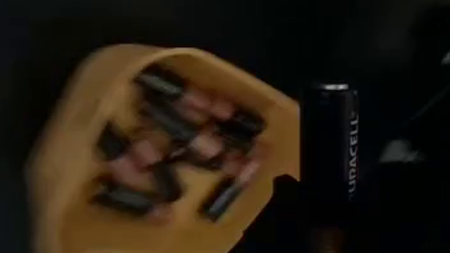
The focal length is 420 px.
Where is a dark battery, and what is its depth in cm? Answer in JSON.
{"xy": [329, 132], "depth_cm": 8.9}
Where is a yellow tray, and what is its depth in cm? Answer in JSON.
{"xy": [86, 233], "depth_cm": 19.5}
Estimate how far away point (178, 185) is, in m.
0.240
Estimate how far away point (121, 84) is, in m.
0.163
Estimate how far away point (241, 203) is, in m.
0.280
